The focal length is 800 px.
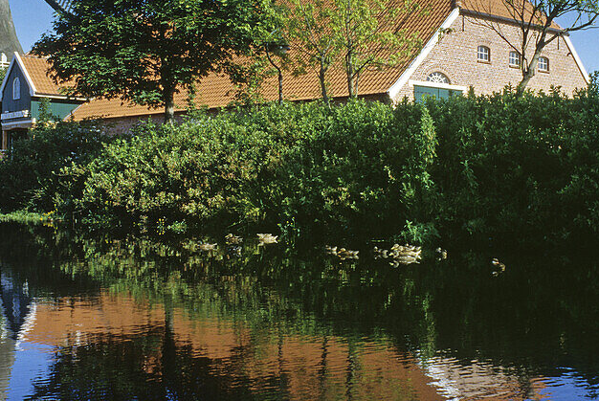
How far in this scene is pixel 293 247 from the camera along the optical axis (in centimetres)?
1535

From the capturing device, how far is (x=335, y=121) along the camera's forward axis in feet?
51.3

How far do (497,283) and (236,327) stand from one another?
3.84 m

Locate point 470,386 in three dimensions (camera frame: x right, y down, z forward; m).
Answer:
(1.19, 1.29, 5.61)

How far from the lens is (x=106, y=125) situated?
27271mm

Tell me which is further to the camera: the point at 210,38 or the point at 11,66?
the point at 11,66

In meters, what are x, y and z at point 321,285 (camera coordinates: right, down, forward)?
(0.28, 1.10, 10.47)

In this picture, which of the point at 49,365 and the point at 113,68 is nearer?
the point at 49,365

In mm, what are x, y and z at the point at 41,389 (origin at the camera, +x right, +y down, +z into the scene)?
(-1792, 1314, 5751)

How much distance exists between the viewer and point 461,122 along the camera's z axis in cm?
1353

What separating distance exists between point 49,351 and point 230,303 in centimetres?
266

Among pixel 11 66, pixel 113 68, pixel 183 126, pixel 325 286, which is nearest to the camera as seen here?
pixel 325 286

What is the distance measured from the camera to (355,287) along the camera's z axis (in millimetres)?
10209

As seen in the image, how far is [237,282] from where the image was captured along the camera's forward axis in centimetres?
1093

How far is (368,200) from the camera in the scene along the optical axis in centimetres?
1438

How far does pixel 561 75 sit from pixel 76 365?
32.8 meters

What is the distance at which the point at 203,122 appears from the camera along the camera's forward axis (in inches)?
771

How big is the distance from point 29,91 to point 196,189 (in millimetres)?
31941

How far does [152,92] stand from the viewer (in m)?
24.9

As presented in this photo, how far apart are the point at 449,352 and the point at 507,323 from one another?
4.40 ft

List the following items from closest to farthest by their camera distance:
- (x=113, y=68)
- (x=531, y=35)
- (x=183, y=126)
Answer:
(x=183, y=126), (x=113, y=68), (x=531, y=35)

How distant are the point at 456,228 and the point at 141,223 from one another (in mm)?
8864
